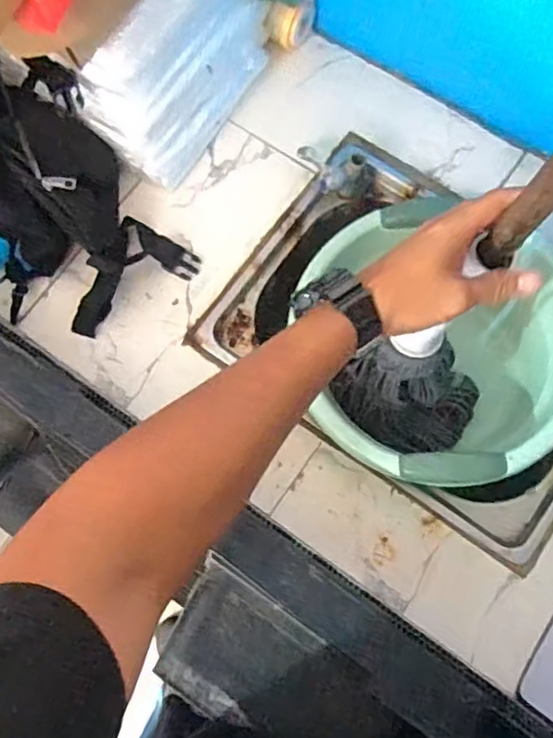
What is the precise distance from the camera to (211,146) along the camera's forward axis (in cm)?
82.8

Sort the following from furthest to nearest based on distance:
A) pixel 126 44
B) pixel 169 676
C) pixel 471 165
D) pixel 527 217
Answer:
1. pixel 471 165
2. pixel 126 44
3. pixel 169 676
4. pixel 527 217

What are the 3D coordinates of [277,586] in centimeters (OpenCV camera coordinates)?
(0.1, 20.8, 57.6)

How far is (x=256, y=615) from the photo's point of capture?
1.929 feet

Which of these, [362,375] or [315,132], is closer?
[362,375]

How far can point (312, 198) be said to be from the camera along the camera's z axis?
80.4 centimetres

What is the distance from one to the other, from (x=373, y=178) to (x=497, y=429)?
37.9cm

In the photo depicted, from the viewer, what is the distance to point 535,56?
763mm

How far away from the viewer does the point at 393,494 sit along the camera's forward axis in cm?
71.0

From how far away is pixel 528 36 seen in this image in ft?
2.468

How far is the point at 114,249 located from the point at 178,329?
0.131m

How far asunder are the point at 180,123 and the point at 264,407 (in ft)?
1.703

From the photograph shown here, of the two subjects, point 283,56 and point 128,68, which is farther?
point 283,56

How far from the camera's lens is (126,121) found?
729mm

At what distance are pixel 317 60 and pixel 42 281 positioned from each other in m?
0.490

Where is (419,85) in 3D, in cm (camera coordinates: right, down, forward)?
(19.8, -39.3, 86.2)

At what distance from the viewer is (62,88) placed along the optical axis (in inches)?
25.94

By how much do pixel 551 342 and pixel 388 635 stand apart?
404 mm

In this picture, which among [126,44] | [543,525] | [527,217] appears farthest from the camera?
[543,525]

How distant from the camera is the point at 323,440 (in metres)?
0.723

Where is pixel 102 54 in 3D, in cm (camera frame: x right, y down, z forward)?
(-17.8, -32.1, 62.6)

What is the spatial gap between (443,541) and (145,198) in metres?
0.571

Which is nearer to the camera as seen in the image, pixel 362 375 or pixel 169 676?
pixel 169 676
